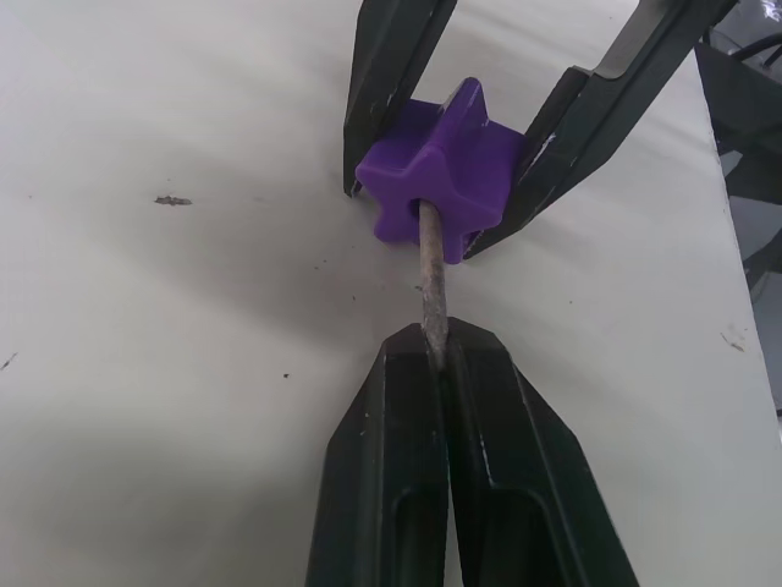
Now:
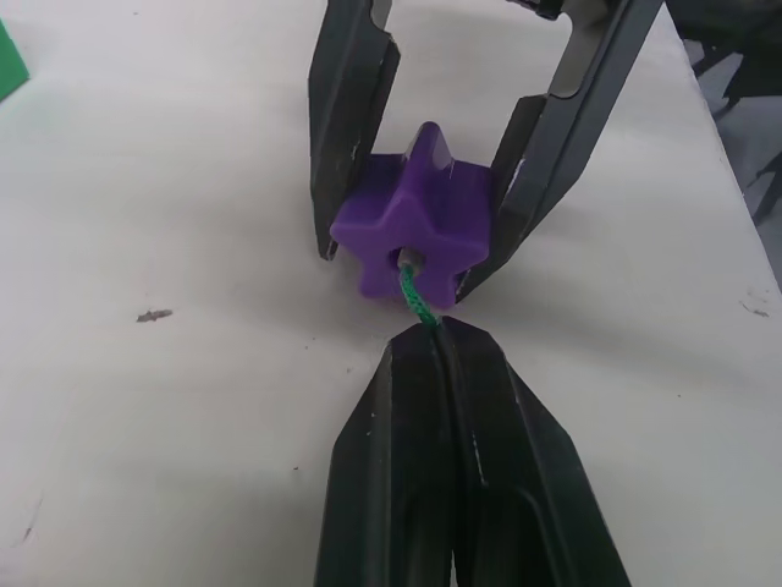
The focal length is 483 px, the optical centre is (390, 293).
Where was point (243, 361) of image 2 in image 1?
[253, 264]
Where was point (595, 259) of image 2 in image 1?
[598, 263]
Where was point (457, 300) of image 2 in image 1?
[466, 256]
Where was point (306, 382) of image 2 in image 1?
[310, 297]
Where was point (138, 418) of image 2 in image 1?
[139, 289]
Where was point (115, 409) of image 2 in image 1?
[117, 275]
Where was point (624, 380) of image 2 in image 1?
[607, 373]
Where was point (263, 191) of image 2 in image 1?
[300, 121]
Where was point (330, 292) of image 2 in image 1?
[348, 225]
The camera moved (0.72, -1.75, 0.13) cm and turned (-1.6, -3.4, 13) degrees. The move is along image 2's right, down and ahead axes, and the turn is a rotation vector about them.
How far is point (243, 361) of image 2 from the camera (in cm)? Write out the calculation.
Same point in image 1: (253, 264)
Lens distortion: small
Without the rotation = (253, 264) rotated by (1.6, 3.4, -13) degrees = (279, 279)
Shift in y = 279 − 361 = -82 px
Pixels from centre = 279 − 293 = -14 px
Depth = (focal length × move down − pixels from centre × move ahead) ÷ shift = (483 × (-1.75) − (-14) × 0.13) ÷ (-82) = (-845.25 − (-1.82)) ÷ (-82) = -843.43 ÷ (-82) = 10.3 cm
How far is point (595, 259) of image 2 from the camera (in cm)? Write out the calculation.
Same point in image 1: (598, 263)
Lens distortion: small
Without the rotation = (598, 263) rotated by (1.6, 3.4, -13) degrees = (619, 198)
Shift in y = 198 − 259 = -61 px
Pixels from centre = 198 − 293 = -95 px
Depth = (focal length × move down − pixels from centre × move ahead) ÷ shift = (483 × (-1.75) − (-95) × 0.13) ÷ (-61) = (-845.25 − (-12.35)) ÷ (-61) = -832.9 ÷ (-61) = 13.7 cm
